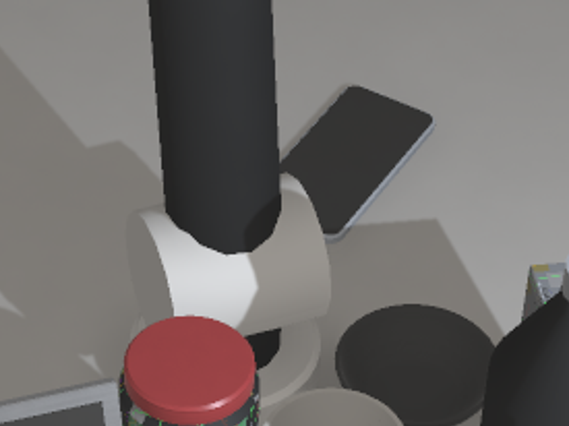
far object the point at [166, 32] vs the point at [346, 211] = point at [346, 211]
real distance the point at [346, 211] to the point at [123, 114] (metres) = 0.2
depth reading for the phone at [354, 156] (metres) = 1.6
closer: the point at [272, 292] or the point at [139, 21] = point at [272, 292]
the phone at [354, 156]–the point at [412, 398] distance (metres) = 0.2
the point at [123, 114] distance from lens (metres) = 1.6
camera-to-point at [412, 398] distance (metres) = 1.4
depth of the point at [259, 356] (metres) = 1.4
